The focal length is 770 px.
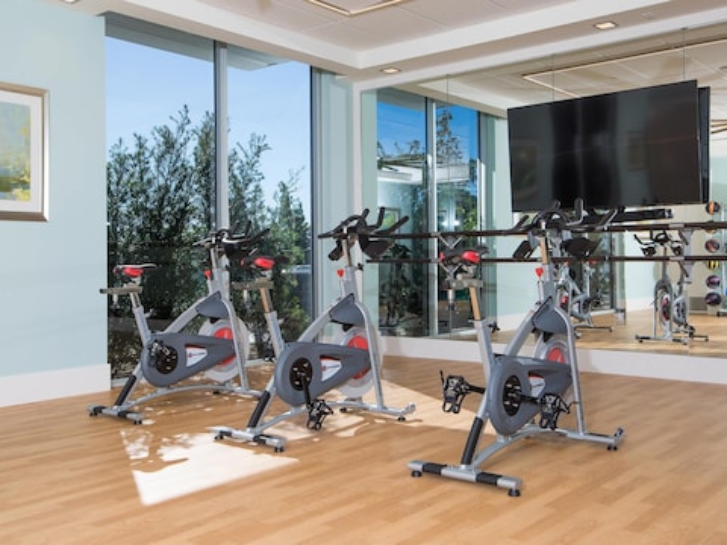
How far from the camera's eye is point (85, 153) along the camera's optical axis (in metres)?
5.41

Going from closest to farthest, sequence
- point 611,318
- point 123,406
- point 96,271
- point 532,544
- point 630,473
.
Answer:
point 532,544, point 630,473, point 123,406, point 96,271, point 611,318

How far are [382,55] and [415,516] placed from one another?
5.07 meters

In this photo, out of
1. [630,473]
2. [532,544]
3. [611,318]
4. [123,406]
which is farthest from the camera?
[611,318]

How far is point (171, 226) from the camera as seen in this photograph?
6.01m

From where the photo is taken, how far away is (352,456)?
3573mm

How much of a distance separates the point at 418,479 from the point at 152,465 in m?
1.18

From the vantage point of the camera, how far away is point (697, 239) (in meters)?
5.72

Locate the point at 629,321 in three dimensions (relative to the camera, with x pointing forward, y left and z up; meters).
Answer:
(6.43, -2.22, -0.41)

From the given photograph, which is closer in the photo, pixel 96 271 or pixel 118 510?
pixel 118 510

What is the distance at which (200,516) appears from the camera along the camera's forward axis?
271cm

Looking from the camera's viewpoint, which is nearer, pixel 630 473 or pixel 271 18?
pixel 630 473

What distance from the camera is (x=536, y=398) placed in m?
3.46

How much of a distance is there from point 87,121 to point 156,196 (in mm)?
765

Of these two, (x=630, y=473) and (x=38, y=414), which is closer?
(x=630, y=473)

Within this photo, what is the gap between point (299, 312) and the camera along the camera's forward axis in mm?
7169

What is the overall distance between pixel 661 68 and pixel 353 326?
319 cm

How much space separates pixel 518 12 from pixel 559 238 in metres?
2.86

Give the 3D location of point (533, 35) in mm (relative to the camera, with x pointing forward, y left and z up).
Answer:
(6021, -1330, 1849)

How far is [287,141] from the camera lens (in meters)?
7.03

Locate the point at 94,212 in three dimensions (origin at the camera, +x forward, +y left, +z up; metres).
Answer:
(5.45, 1.88, 0.42)

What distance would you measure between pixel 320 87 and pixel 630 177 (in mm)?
3093

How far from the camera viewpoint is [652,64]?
5.81 metres
